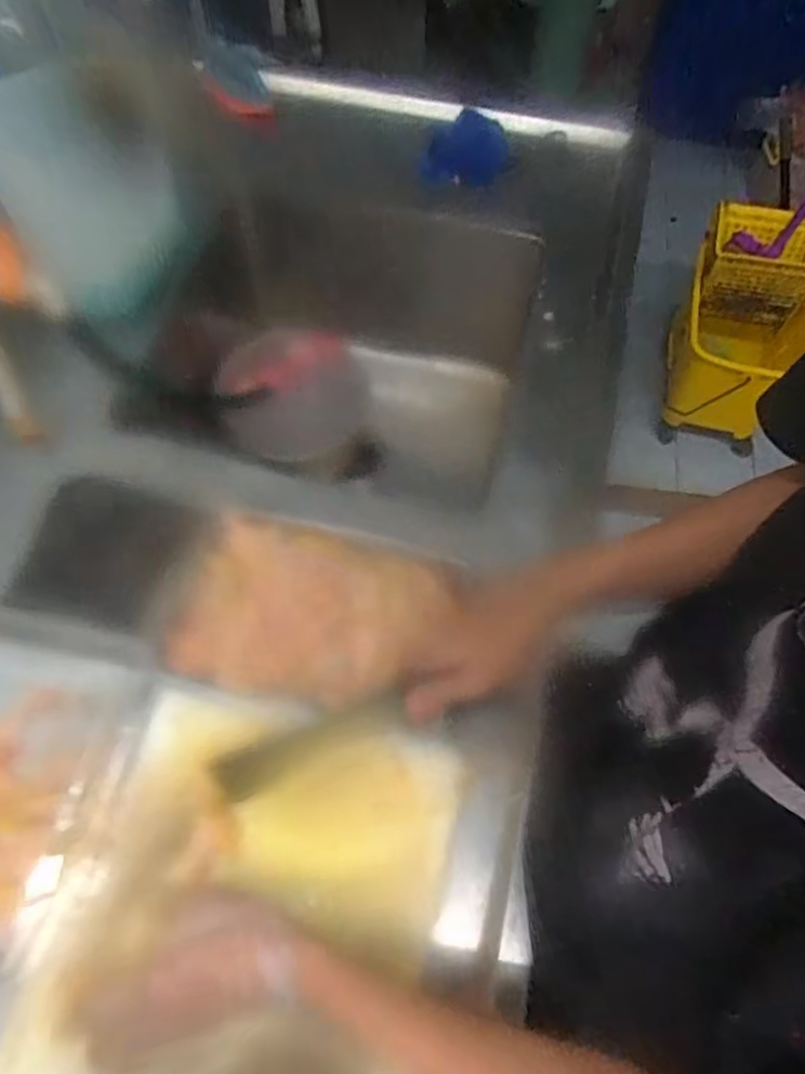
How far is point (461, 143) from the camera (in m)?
0.948
